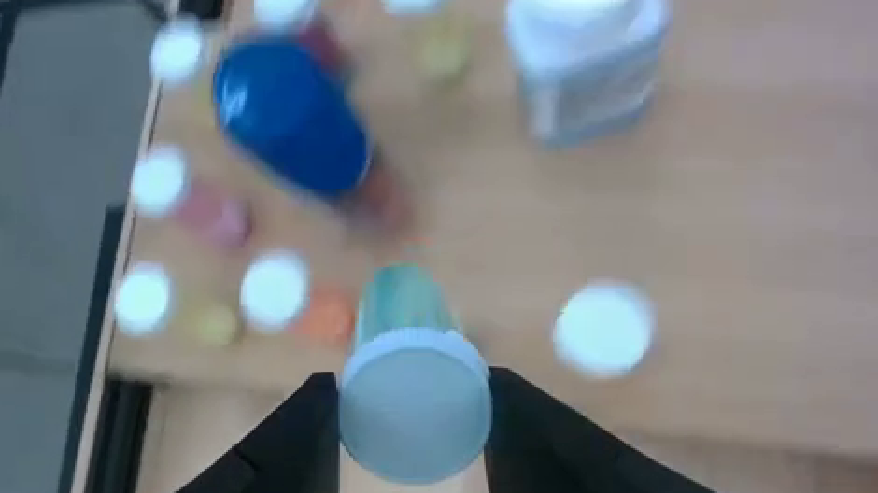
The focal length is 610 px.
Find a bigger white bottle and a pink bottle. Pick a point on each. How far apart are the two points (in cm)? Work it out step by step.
Bigger white bottle: pixel (587, 10), depth ≈ 18.0 cm
Pink bottle: pixel (176, 197), depth ≈ 24.5 cm
Gap in the image plane ≈ 14.8 cm
Depth gap = 24.5 - 18.0 = 6.5 cm
Total distance = √(gap in the image plane² + depth gap²) = √(14.8² + 6.5²) = 16.2 cm
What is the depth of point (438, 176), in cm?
27.5
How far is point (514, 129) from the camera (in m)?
0.267
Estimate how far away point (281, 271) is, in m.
0.220
